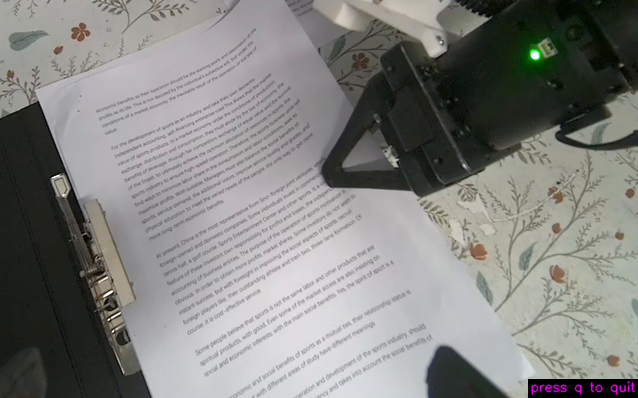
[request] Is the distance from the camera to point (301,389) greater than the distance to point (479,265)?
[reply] no
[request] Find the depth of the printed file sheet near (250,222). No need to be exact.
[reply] ~11 inches
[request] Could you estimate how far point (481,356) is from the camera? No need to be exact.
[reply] ~12 inches
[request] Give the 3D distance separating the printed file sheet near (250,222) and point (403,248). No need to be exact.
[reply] ~4 inches
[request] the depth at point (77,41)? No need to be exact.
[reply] ~11 inches
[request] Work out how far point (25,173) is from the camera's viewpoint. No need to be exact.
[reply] ~10 inches
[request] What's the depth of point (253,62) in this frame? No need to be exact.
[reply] ~12 inches
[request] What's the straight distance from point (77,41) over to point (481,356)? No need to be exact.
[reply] ~15 inches
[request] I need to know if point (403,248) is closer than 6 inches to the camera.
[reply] no
